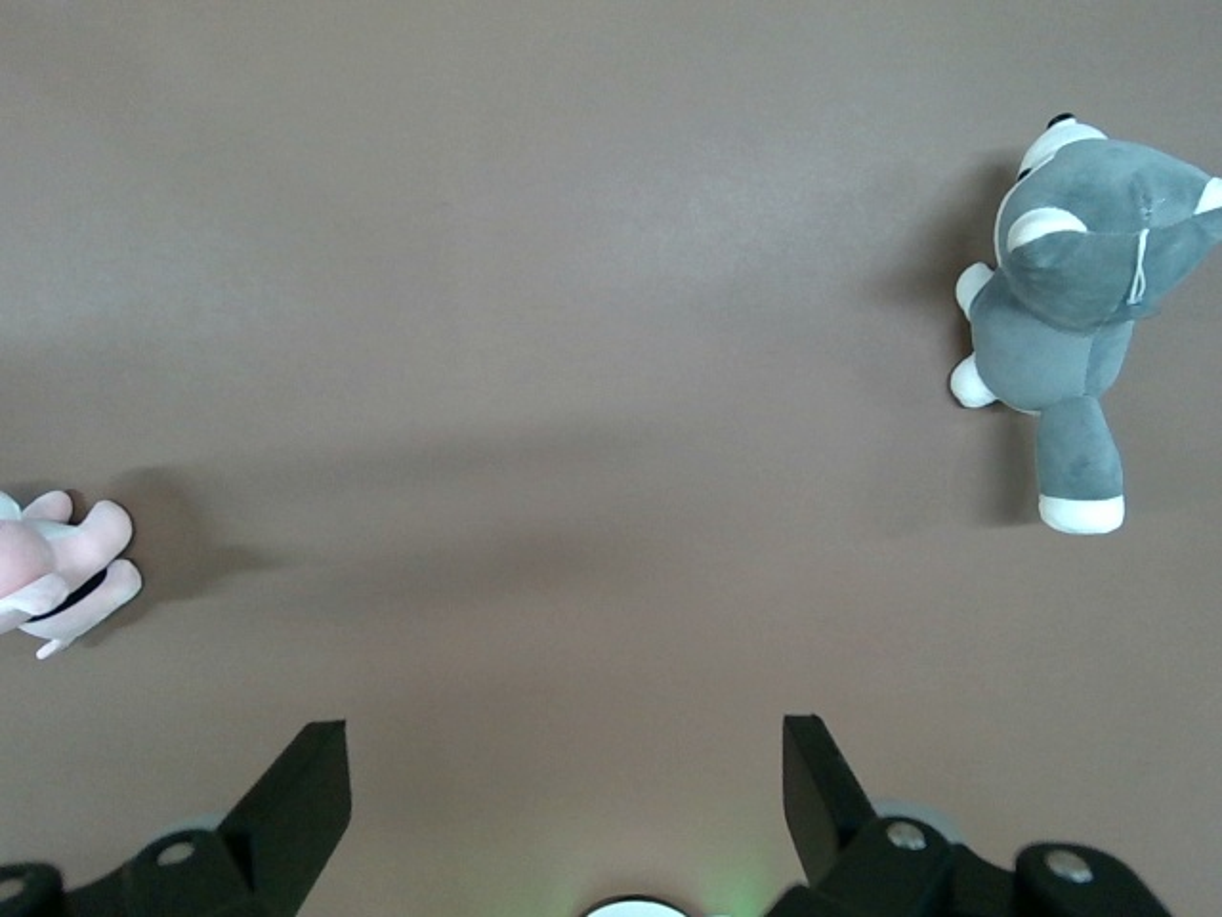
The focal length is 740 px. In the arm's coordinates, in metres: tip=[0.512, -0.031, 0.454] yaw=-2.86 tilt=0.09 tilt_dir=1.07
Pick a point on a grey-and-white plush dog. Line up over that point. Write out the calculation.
Grey-and-white plush dog: pixel (1104, 220)
Spot straight below the gripper: (631, 435)
Offset right in the image ~ 0.281 m
Offset up in the image ~ 0.148 m
Image right, in the arm's axes = (cos(yaw), sin(yaw)) = (cos(-2.86), sin(-2.86)) = (-0.961, -0.278)
Image up, in the arm's axes = (-sin(yaw), cos(yaw)) = (0.278, -0.961)
Move = offset right * image right + offset up * image up = 0.281 * (-0.961, -0.278) + 0.148 * (0.278, -0.961) = (-0.229, -0.220) m
New position = tip + move = (0.512, -0.031) + (-0.229, -0.220) = (0.283, -0.251) m
Length of the move = sqrt((-0.229)**2 + (-0.220)**2) = 0.318 m
Lined up before the move (within 0.02 m)? 0.318 >= 0.02, so no
